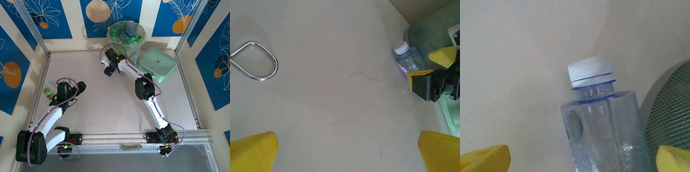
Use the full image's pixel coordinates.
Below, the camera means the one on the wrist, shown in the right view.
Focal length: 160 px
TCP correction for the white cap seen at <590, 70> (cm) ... 0.4 right, then 4.1 up
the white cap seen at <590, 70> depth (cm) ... 10.2
